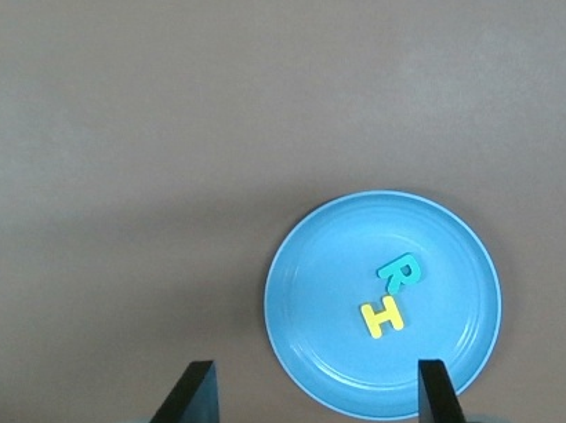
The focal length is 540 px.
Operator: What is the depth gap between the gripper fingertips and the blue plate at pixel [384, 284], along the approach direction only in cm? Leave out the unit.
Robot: 29.3
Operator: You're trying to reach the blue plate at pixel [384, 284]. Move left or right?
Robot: right
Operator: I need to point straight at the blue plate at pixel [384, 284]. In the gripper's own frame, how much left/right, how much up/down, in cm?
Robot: right by 4.1, down by 5.9
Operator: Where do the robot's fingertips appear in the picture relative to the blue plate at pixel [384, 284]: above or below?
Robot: below
